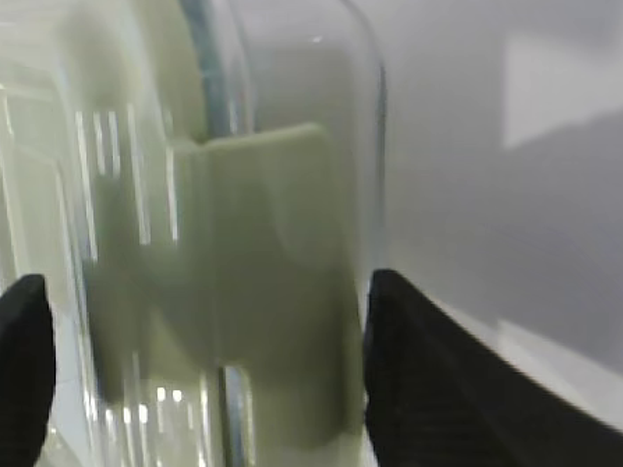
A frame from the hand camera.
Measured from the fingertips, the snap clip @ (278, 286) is 1 in away.
